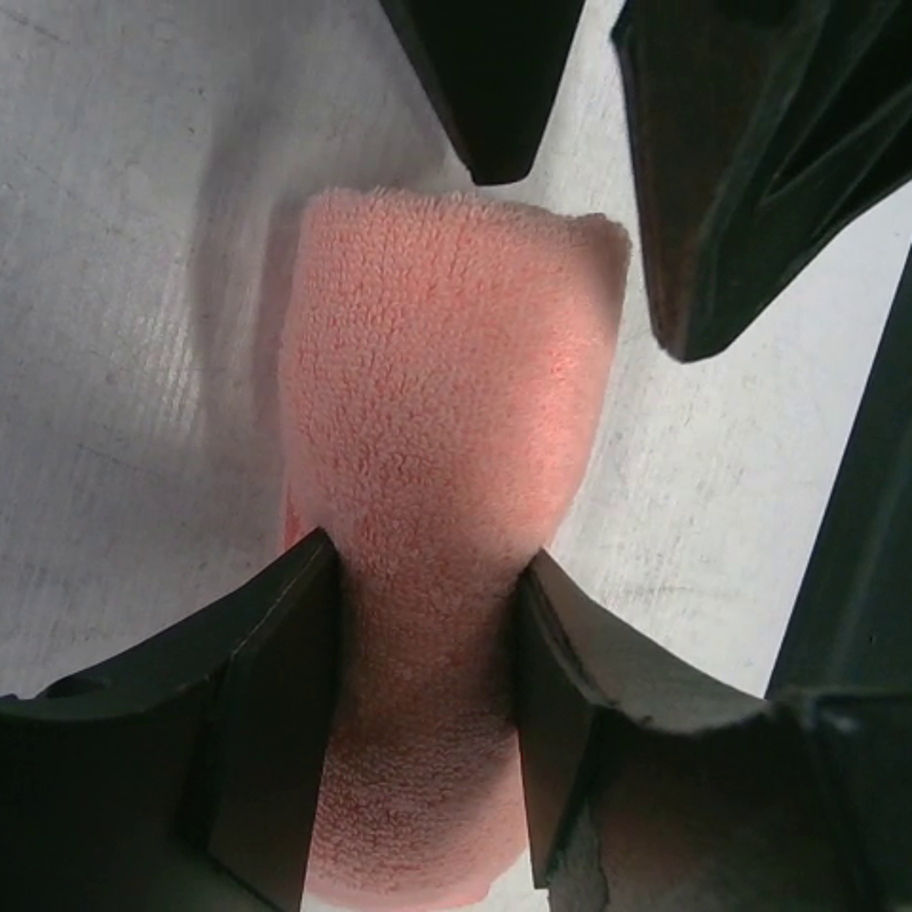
From the wrist camera view, how far is the salmon-pink soft fabric towel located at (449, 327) from the fingertips? Round it.
=> Approximately 2 inches
